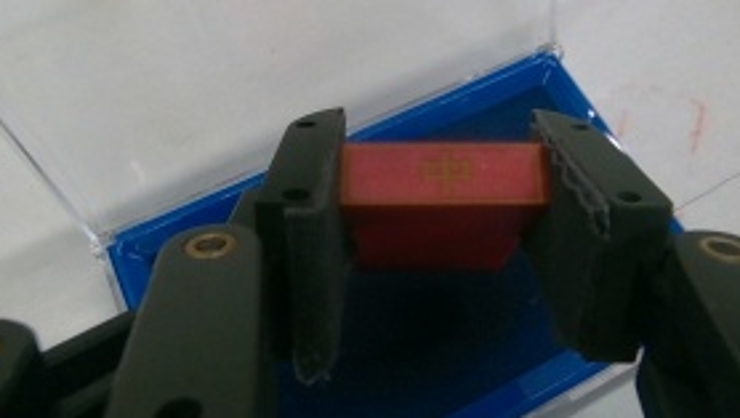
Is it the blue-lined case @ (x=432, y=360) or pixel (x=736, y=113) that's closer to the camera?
blue-lined case @ (x=432, y=360)
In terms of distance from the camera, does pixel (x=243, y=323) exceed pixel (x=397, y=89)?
no
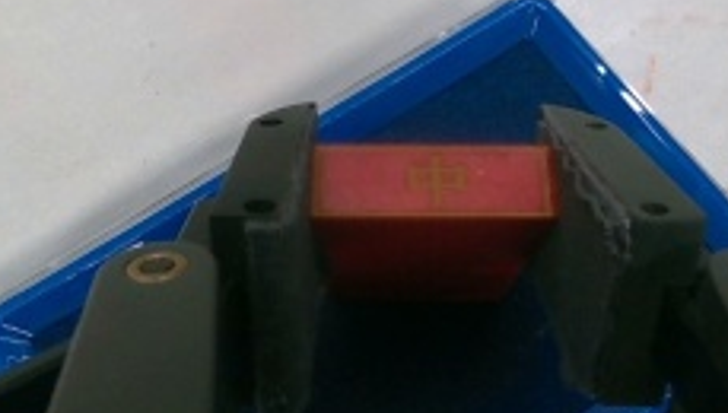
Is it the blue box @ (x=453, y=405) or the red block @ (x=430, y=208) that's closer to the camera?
red block
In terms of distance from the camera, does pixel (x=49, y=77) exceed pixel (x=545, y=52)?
yes
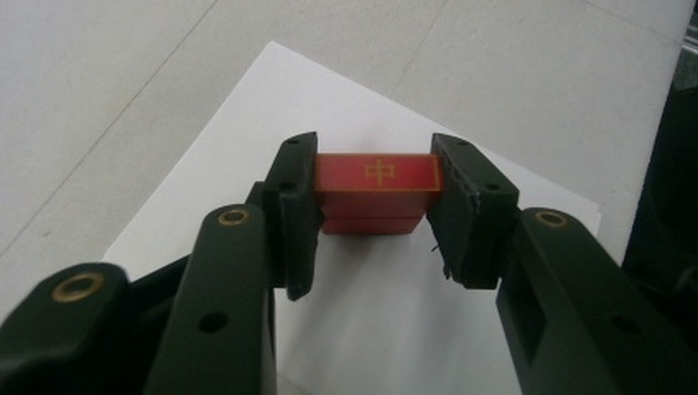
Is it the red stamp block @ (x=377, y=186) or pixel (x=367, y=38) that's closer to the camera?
red stamp block @ (x=377, y=186)
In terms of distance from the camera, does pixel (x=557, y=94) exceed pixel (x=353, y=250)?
yes
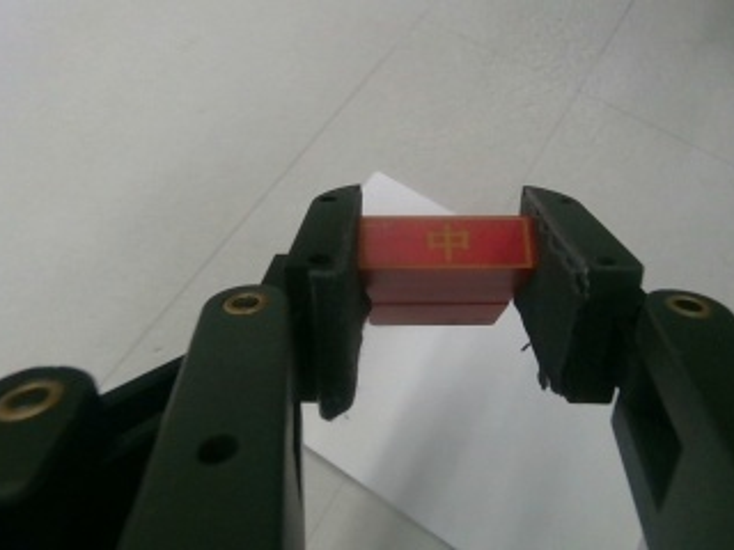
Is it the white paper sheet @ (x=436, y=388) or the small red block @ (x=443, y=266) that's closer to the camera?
small red block
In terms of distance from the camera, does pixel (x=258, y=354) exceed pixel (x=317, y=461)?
no
